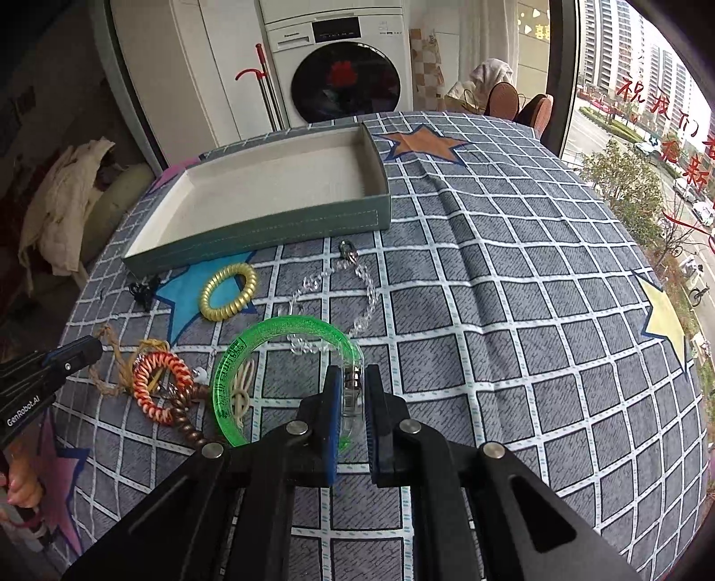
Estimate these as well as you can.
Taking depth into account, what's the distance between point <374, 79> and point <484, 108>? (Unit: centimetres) Roughly 53.1 centimetres.
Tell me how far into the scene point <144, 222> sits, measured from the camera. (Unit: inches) Roughly 10.2 inches.
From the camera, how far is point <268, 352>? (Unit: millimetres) Roughly 177 millimetres.
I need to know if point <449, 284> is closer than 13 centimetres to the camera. No.
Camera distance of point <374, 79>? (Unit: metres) Roughly 0.916 metres.
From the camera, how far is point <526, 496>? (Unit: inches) Roughly 1.8 inches.
